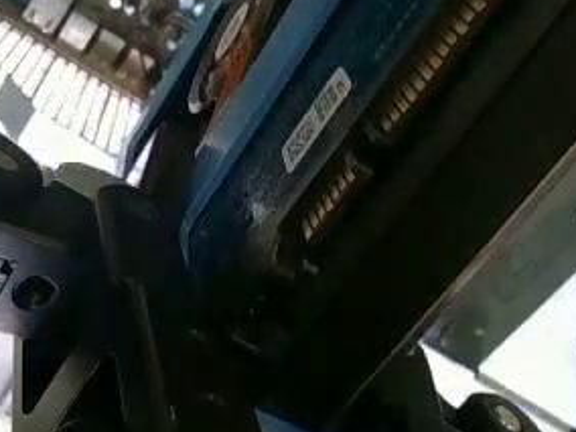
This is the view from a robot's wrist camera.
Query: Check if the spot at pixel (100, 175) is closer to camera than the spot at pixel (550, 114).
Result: No
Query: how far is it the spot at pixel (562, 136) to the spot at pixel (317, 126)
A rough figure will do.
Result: About 31 millimeters
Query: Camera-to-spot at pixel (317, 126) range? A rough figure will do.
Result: About 110 millimeters
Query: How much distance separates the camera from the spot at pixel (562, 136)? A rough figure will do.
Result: About 97 millimeters
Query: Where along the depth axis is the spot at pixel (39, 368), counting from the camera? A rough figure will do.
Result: About 111 millimeters
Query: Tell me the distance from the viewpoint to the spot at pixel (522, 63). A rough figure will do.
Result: About 94 millimeters
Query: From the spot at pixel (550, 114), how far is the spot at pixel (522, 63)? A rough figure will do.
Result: About 7 millimeters
